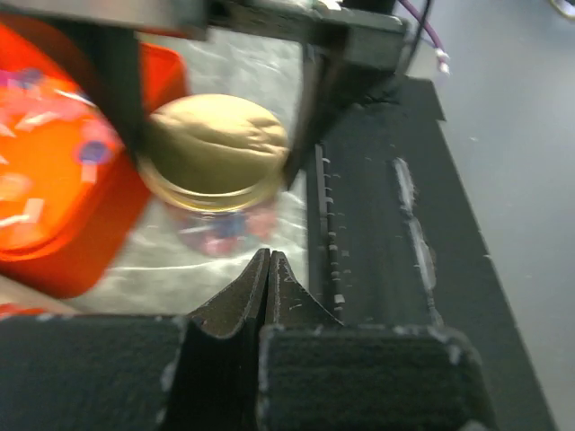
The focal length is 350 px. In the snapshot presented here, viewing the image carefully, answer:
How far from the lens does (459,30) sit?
448 millimetres

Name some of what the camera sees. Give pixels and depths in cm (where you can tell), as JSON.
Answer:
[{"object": "black strip", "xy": [386, 224], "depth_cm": 26.3}, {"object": "clear jar", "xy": [216, 229]}]

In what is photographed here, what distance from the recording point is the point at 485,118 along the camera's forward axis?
0.346 m

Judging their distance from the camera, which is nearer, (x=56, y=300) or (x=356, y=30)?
(x=356, y=30)

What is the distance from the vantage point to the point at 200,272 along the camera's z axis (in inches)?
9.03

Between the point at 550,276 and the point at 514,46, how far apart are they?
334mm

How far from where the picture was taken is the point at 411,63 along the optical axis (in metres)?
0.388

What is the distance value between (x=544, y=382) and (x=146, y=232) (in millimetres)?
269

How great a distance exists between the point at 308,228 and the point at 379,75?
0.144 meters

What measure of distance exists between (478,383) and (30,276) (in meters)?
0.216

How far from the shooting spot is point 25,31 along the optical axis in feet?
0.401

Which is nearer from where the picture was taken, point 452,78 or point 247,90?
point 247,90

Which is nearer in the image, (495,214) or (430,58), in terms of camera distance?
(495,214)

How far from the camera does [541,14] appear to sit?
0.496 m

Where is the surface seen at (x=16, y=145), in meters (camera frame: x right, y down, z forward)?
(-0.208, -0.055, 0.268)

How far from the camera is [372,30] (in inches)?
4.56

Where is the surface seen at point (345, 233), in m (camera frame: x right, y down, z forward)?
(0.043, 0.011, 0.256)

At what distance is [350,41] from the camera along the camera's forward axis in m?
0.117
